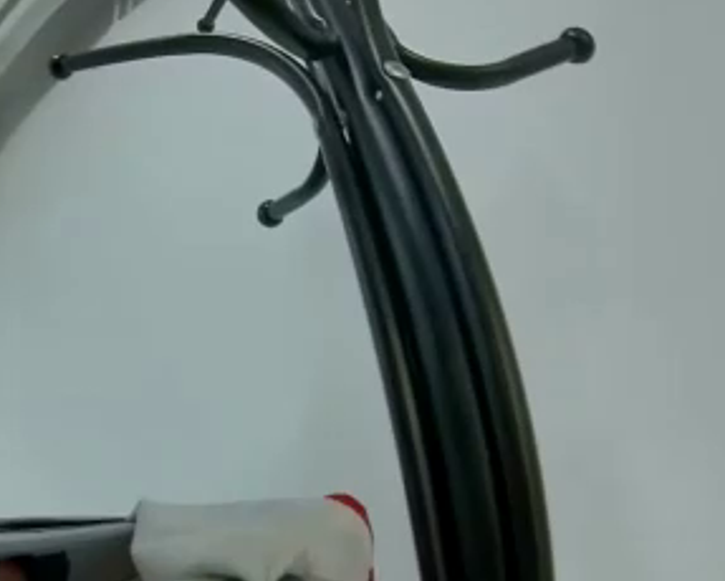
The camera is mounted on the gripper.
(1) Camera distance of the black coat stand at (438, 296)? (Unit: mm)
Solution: Depth: 149 mm.
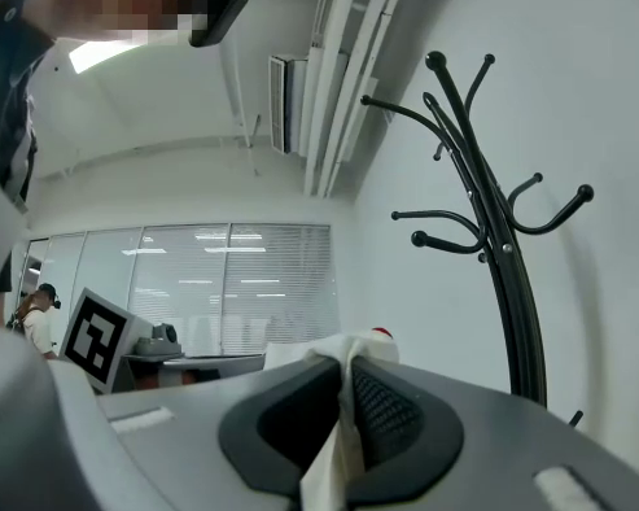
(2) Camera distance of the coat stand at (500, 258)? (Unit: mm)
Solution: Depth: 196 mm.
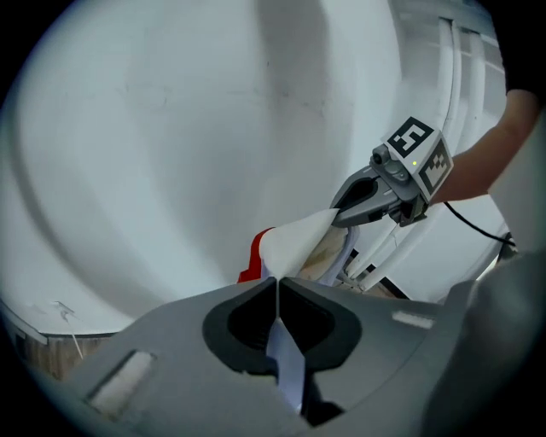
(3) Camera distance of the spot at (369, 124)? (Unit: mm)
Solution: Depth: 472 mm.
